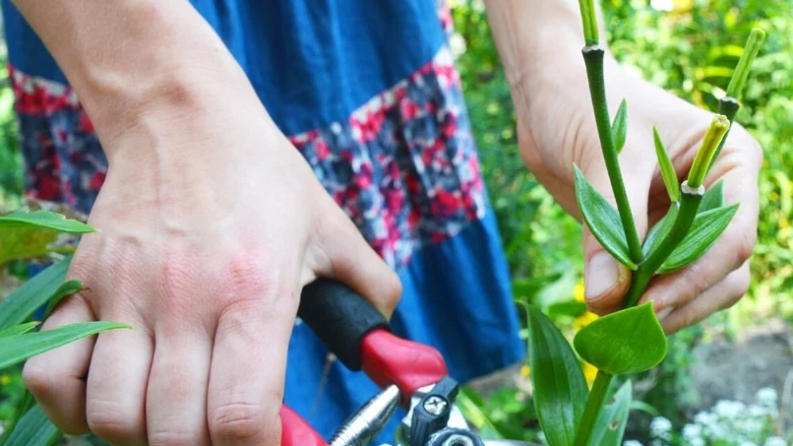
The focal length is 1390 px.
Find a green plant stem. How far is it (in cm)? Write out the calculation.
Pixel: (608, 145)
Opposite edges: (588, 45), (634, 260)
Apparent span = √((634 − 588)² + (260 − 45)²) = 220 px
Physical span ≈ 5.4 cm
Distance = focal length × physical span / apparent span = 1390 × 5.4 / 220 = 34.1 cm
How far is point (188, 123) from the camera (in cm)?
41.3
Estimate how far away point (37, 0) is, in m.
0.43
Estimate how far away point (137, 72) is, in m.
0.42
